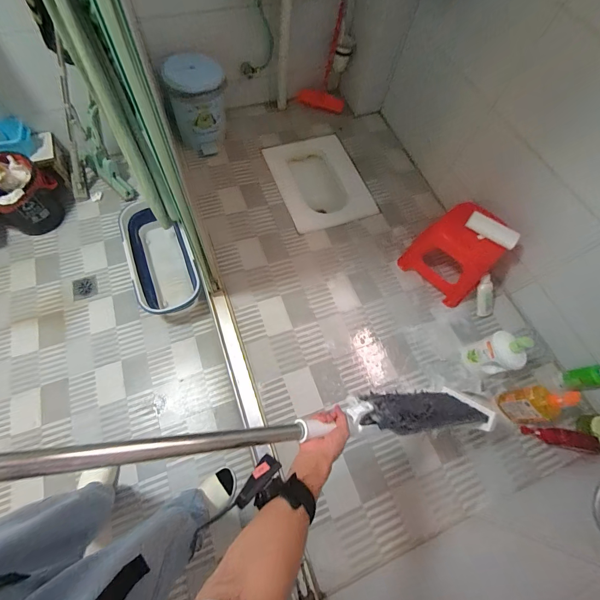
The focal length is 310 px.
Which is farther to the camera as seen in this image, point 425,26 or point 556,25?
point 425,26

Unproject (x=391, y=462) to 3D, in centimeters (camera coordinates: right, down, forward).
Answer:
(29.8, 52.6, 106.2)

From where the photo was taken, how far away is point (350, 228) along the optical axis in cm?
143.4

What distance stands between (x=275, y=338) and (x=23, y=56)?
146.9 cm

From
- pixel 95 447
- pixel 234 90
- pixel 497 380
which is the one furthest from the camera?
pixel 234 90

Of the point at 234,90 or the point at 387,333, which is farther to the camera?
the point at 234,90

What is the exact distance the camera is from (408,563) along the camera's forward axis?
914 millimetres

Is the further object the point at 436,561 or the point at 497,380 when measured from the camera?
the point at 497,380

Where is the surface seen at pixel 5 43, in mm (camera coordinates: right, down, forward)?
(-1120, -977, 1097)

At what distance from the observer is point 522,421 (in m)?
1.14

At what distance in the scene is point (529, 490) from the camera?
1.09 m

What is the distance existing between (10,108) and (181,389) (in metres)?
1.42

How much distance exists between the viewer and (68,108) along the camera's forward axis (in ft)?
4.13

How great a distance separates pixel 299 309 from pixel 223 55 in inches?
50.69

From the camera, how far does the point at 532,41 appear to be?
3.724 ft

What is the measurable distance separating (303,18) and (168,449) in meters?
1.78

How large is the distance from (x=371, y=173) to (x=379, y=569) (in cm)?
157.3

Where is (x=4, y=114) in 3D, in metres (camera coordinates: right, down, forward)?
(-1.300, -0.819, 1.285)

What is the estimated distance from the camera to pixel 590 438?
1079 mm

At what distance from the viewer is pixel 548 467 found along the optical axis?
3.667 ft

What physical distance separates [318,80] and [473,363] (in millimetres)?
1539

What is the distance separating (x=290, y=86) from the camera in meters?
1.59

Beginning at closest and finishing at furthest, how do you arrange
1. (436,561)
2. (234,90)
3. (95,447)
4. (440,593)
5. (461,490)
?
(95,447) < (440,593) < (436,561) < (461,490) < (234,90)
